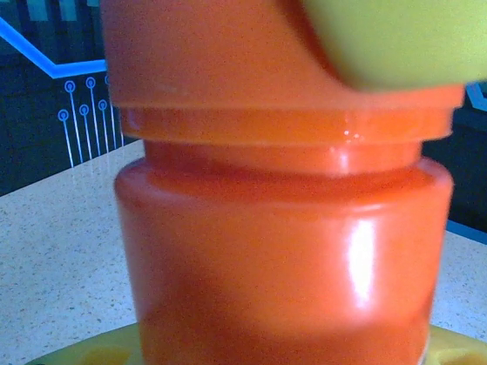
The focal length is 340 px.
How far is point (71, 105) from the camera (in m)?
0.503
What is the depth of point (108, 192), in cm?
50.6
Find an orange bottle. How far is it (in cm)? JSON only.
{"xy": [283, 205], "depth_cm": 4.3}
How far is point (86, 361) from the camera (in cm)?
6.4
